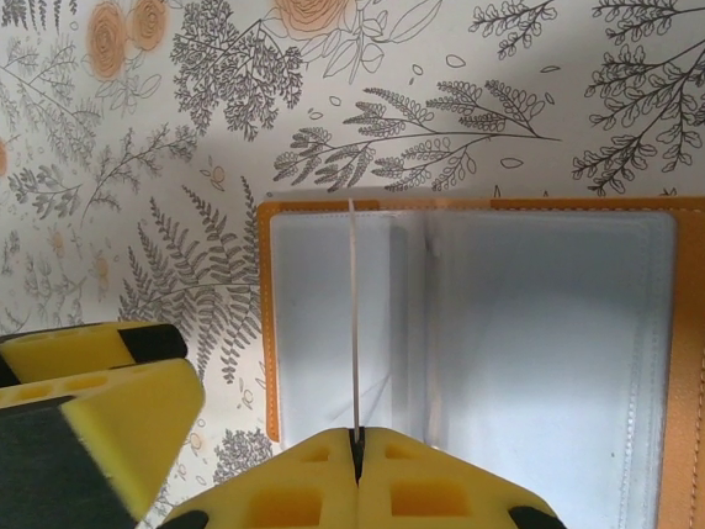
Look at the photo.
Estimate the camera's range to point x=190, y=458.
About 0.264 meters
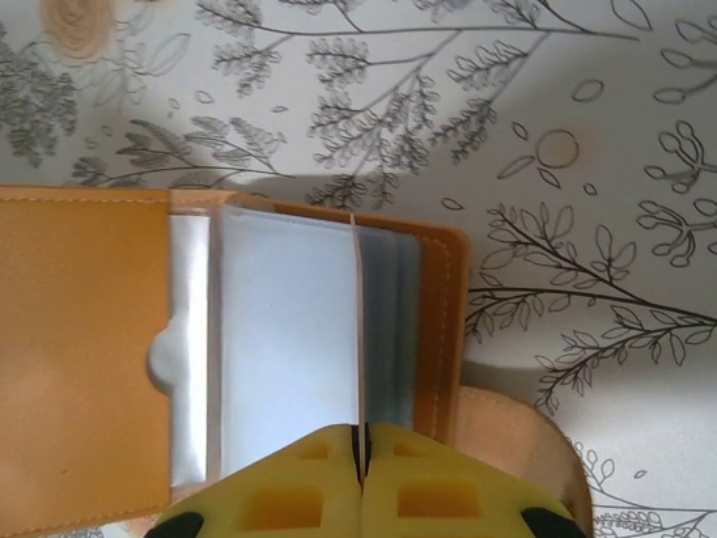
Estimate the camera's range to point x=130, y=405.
About 0.152 meters
